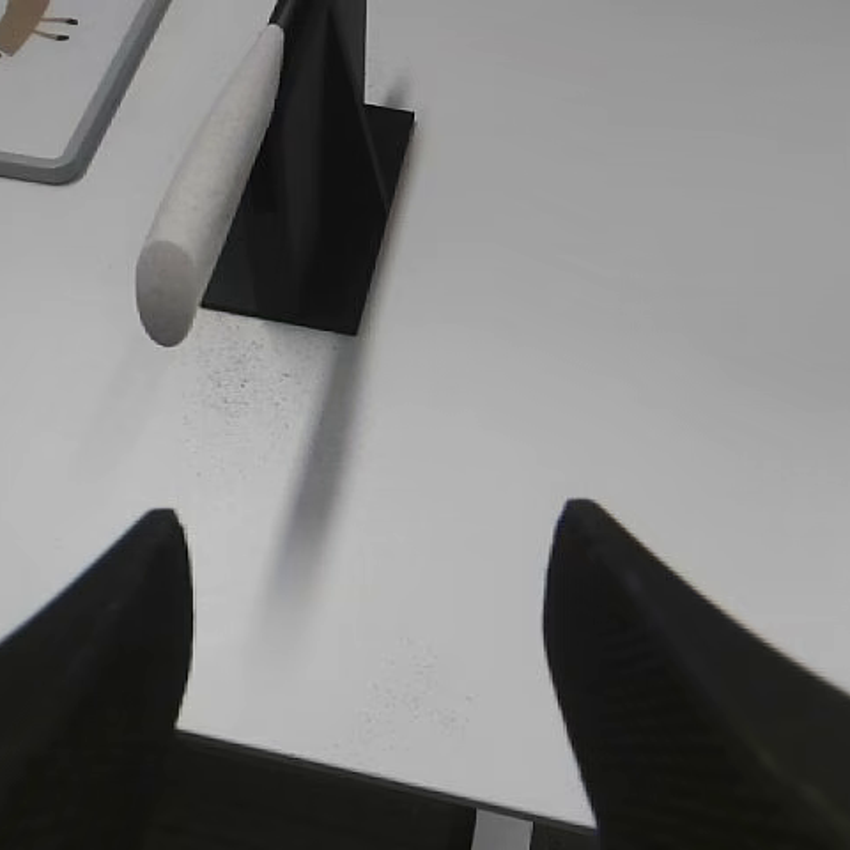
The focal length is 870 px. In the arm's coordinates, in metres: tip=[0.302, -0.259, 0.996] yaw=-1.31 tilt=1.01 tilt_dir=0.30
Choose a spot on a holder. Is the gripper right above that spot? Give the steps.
Holder: pixel (296, 264)
Going straight down, the gripper lands at: (408, 818)
Gap right in the image ~ -0.041 m
Gap up in the image ~ 0.219 m
Image right, in the arm's axes = (cos(yaw), sin(yaw)) = (cos(-1.31), sin(-1.31)) = (0.258, -0.966)
Image up, in the arm's axes = (-sin(yaw), cos(yaw)) = (0.966, 0.258)
Move = gap right * image right + gap up * image up = -0.041 * (0.258, -0.966) + 0.219 * (0.966, 0.258) = (0.201, 0.096) m
Target = tip + move = (0.302, -0.259) + (0.201, 0.096) = (0.503, -0.163) m
Length of the move = sqrt(0.201**2 + 0.096**2) = 0.223 m
Lined up (within 0.02 m)? 0.223 >= 0.02, so no
